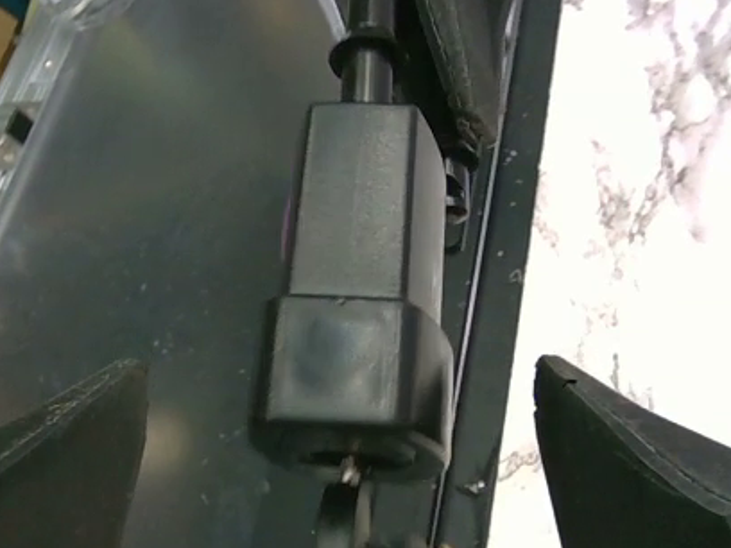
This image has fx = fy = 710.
Operator: Tell me the distance from the viewpoint to the spot at column 233, row 403. Use inches.
Robot: Approx. 21.2 inches.
Operator: How far from the camera would you say the spot at column 617, row 333 is? Use inches.
Robot: Approx. 18.5 inches.
Operator: Straight-line distance, the spot at column 427, row 244 to the spot at column 133, row 427? Use inches.
Robot: Approx. 3.0 inches.
